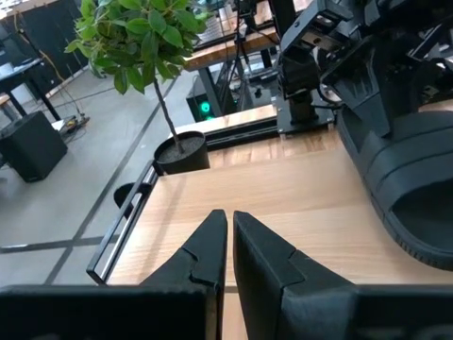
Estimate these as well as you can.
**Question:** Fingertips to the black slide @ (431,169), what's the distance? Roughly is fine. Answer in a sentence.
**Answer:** The straight-line distance between the gripper tips and the black slide @ (431,169) is 21 centimeters.

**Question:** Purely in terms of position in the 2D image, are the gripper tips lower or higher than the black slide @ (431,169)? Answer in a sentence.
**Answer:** The gripper tips are lower in the 2D image.

